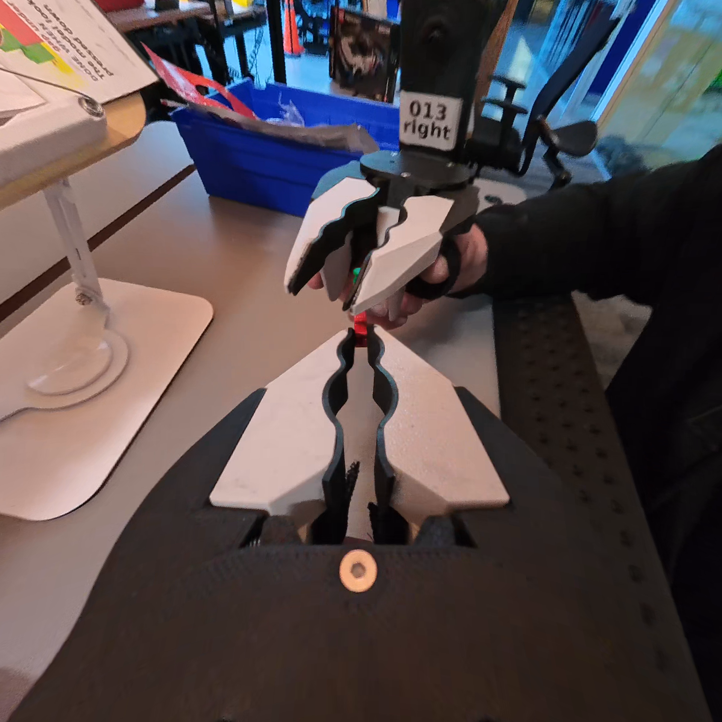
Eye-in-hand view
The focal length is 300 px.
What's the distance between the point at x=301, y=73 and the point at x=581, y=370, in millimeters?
Somewhere around 5166 millimeters.
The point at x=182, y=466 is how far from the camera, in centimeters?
Its depth is about 7.0 centimeters.
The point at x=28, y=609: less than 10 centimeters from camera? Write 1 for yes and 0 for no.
0
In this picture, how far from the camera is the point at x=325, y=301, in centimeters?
Roughly 35.7 centimeters.
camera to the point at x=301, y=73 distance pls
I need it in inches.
I'd estimate 150.8 inches.
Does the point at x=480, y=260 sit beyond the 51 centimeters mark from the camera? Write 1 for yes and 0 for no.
0
